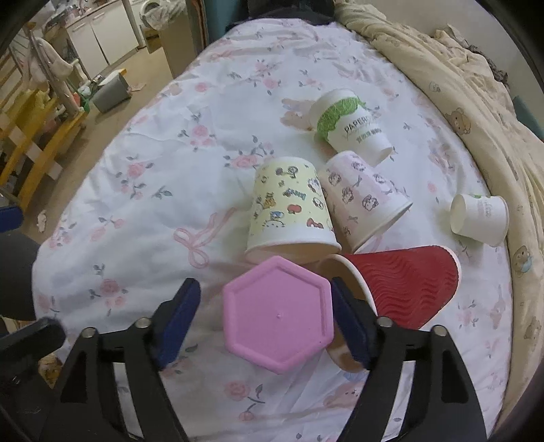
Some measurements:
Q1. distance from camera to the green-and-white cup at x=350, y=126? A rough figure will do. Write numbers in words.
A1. Eighteen centimetres

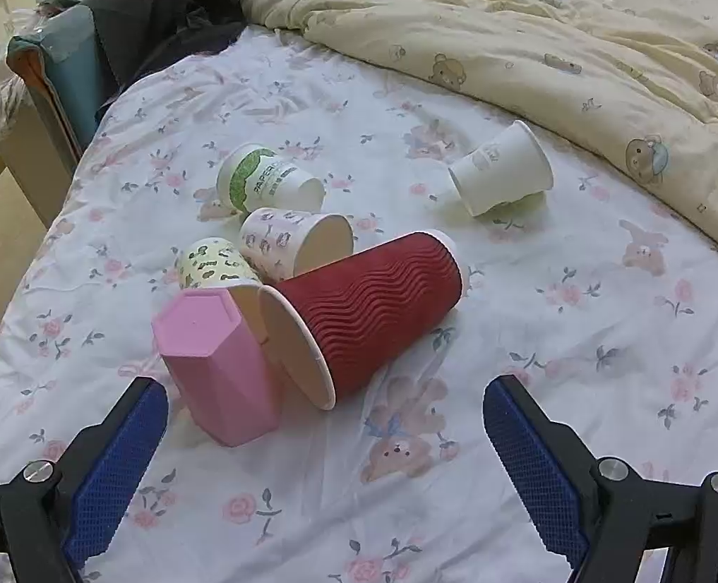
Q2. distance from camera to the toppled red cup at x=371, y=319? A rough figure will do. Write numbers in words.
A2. Twenty-five centimetres

